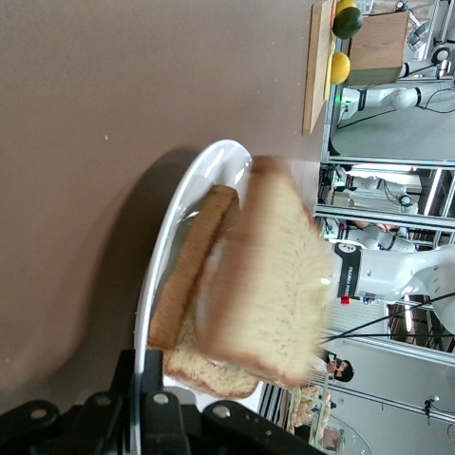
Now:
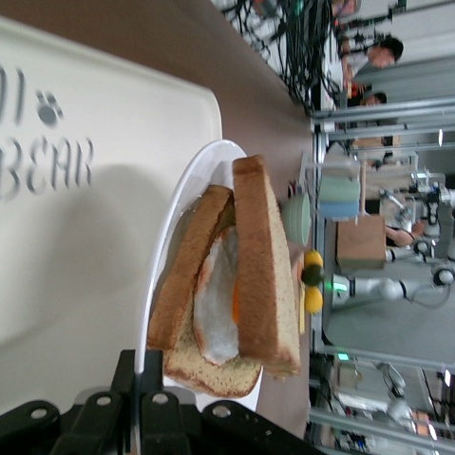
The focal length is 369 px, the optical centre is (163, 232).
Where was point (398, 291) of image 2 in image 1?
[412, 97]
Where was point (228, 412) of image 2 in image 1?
on the gripper
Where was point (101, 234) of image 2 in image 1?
out of view
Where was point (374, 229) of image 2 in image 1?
[394, 32]
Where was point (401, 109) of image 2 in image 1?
out of view
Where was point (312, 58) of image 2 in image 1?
out of view
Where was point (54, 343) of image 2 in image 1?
out of view
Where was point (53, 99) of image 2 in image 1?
out of view
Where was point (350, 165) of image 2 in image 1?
out of view
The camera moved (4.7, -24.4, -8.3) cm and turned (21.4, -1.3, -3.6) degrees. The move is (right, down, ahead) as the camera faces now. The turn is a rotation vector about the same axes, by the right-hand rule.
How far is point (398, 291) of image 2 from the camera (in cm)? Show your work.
In image 1: (412, 97)
Lens distortion: small
Corrected for the turn = (412, 97) rotated by (-21.4, 1.3, 3.6) degrees = (414, 255)
Parallax in y = 255 - 291 = -36 px
Pixels from centre = 255 - 232 = 23 px
Depth = (focal length * move down - pixels from centre * move ahead) / parallax = (369 * (-24.4) - 23 * (-8.3)) / (-36) = (-9003.6 - (-190.9)) / (-36) = -8812.7 / (-36) = 244.8 cm
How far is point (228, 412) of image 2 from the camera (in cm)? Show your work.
In image 1: it moves with the camera, so can't triangulate
Depth ~ 10.8 cm
